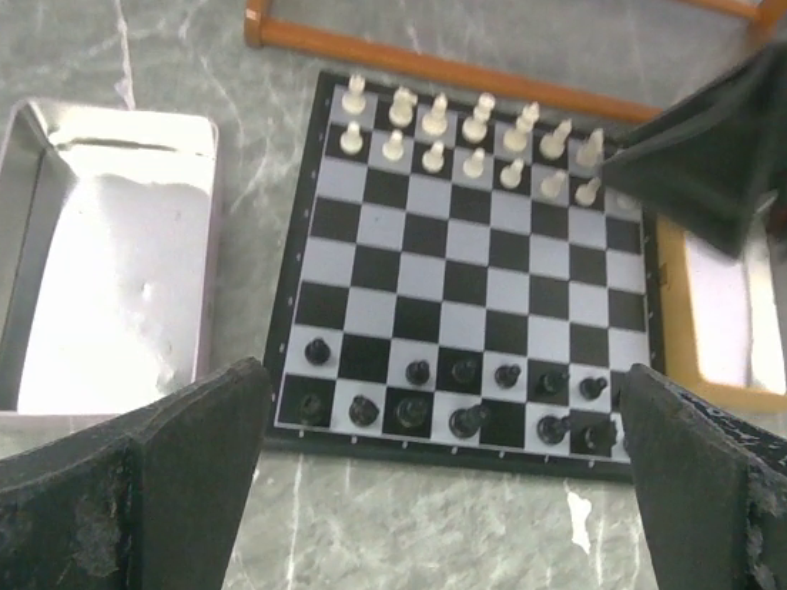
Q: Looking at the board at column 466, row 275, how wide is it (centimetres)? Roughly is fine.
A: 28
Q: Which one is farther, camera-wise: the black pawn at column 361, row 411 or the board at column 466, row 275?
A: board
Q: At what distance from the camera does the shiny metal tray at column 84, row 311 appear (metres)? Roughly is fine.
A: 0.38
